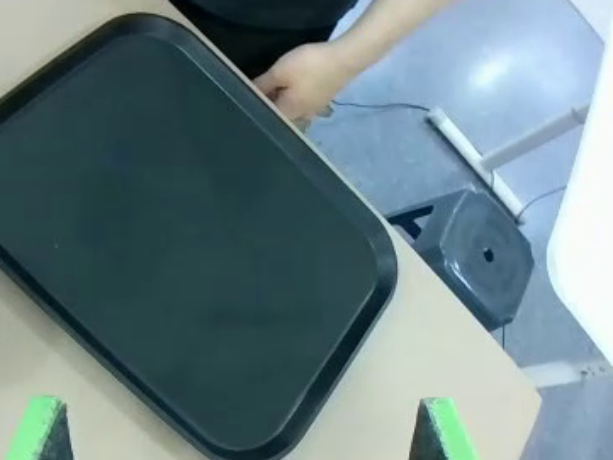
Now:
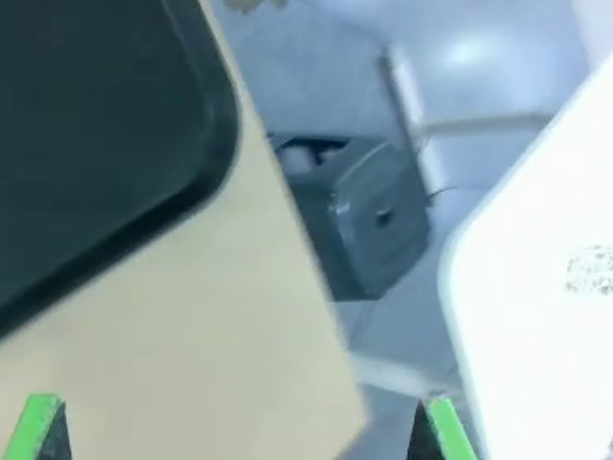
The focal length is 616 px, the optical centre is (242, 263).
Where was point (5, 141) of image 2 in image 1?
[270, 305]
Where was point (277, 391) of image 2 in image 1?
[476, 400]
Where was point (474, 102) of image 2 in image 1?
[518, 120]
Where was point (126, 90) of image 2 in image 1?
[321, 248]
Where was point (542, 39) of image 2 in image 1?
[550, 34]
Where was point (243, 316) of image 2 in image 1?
[438, 359]
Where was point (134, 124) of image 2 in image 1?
[334, 266]
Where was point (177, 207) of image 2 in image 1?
[378, 306]
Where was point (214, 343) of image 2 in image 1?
[428, 382]
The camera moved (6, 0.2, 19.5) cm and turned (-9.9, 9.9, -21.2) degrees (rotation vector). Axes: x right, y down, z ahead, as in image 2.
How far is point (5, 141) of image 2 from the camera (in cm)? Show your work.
Same point in image 1: (270, 305)
Lens distortion: too large to triangulate
Estimated depth ≈ 28.9 cm
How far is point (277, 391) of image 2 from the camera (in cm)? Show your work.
Same point in image 1: (476, 400)
Lens distortion: too large to triangulate
Estimated depth ≈ 41.4 cm
